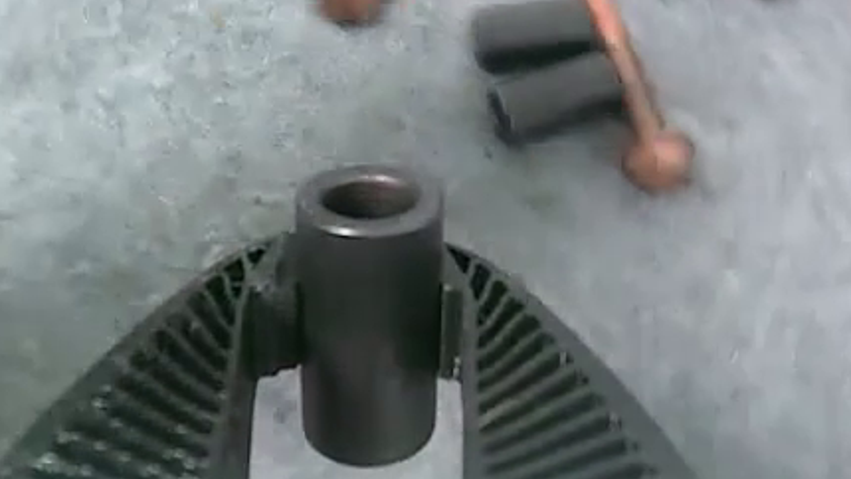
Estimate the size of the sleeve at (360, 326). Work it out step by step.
Physical size ≈ 4.2 cm
Edge pixels: (356, 464), (366, 167)
Apparent size = √((366 - 356)² + (464 - 167)²) = 297 px
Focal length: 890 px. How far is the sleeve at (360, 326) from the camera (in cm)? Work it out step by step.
Distance = focal length × physical size / apparent size = 890 × 4.2 / 297 = 12.6 cm
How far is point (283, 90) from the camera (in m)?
0.27
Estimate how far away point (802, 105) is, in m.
0.26
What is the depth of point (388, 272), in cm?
11.4
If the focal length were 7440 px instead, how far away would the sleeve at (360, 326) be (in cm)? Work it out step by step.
Distance = focal length × physical size / apparent size = 7440 × 4.2 / 297 = 105.2 cm
